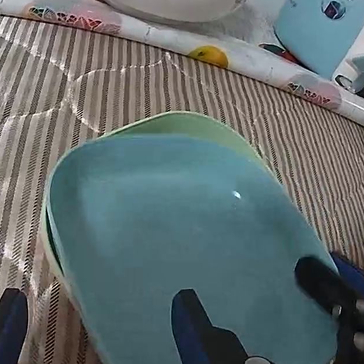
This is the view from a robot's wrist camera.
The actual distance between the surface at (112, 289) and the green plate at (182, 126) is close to 102 mm.
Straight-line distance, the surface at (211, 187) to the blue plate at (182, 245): 41 mm.
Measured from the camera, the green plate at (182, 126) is 208 mm away.
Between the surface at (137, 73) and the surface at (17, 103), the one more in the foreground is the surface at (17, 103).
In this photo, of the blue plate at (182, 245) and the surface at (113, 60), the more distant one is the surface at (113, 60).
